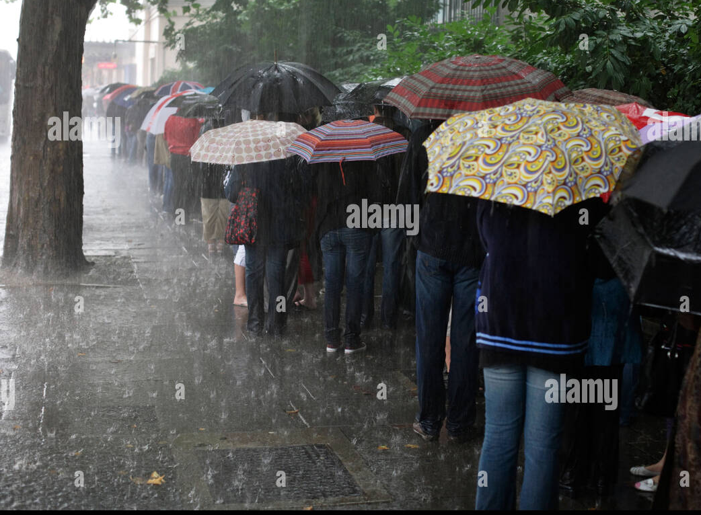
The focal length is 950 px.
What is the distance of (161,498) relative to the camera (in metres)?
4.95

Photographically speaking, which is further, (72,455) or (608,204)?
(72,455)

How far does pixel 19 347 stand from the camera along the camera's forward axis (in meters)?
7.89

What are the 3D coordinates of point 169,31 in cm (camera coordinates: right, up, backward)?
(-450, 565, -2379)

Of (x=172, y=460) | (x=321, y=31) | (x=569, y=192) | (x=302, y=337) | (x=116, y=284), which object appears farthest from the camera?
(x=321, y=31)

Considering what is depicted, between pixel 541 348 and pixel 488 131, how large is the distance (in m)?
0.99

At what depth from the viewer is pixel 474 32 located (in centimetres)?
1301

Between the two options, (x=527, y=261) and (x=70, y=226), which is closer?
(x=527, y=261)

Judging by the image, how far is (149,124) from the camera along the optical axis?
53.1 ft

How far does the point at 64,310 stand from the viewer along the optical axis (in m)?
9.36

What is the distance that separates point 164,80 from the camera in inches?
1255

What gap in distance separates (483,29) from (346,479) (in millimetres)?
9118

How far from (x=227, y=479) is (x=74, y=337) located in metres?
3.54

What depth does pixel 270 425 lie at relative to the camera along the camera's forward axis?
616 cm

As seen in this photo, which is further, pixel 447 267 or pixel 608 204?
pixel 447 267

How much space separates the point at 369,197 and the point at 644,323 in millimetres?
2651

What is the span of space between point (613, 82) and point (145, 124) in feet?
33.9

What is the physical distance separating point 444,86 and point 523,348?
8.65ft

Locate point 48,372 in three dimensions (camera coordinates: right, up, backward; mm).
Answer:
(-2264, -859, -7199)

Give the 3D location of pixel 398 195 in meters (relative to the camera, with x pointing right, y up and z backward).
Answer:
(0.30, 0.38, -5.84)

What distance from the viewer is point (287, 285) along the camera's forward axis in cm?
912

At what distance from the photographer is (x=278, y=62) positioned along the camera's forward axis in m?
9.56

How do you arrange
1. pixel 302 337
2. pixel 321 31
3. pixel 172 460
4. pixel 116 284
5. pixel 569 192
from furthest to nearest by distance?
pixel 321 31 → pixel 116 284 → pixel 302 337 → pixel 172 460 → pixel 569 192
